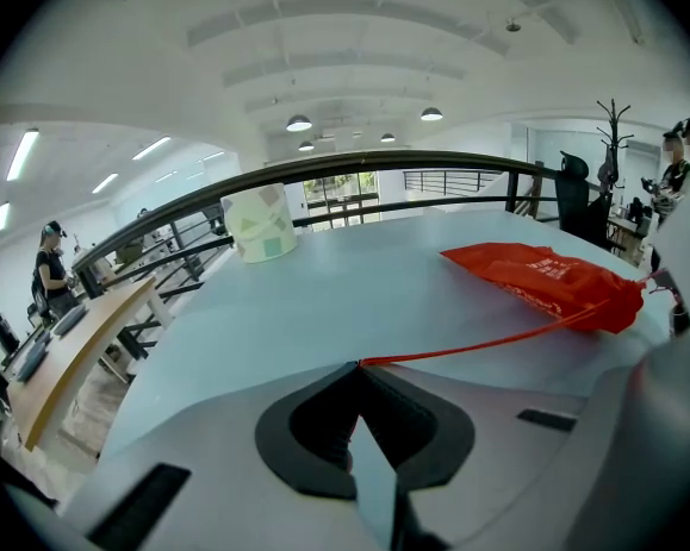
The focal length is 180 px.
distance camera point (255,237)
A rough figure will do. Approximately 43 cm
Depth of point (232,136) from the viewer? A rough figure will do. Approximately 312 cm
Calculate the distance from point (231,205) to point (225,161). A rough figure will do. Approximately 522 cm
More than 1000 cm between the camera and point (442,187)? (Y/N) N
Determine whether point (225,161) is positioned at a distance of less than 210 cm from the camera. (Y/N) N
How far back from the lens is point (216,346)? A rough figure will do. Approximately 21 cm
